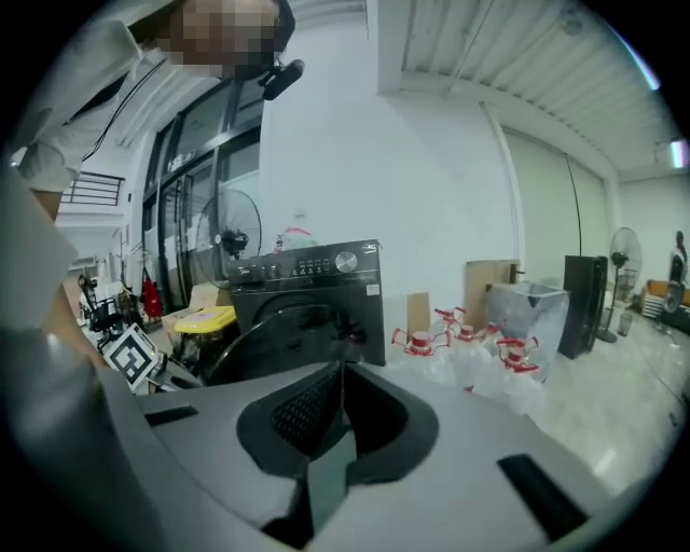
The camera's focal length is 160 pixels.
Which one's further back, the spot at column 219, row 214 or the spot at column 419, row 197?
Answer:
spot at column 219, row 214
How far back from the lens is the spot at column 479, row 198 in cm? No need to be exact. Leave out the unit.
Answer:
107
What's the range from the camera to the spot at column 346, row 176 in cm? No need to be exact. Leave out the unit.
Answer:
119
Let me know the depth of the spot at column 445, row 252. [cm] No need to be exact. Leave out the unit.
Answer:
118
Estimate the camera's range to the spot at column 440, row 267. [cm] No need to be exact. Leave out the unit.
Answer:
120
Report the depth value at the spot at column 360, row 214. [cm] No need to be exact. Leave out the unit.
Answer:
123
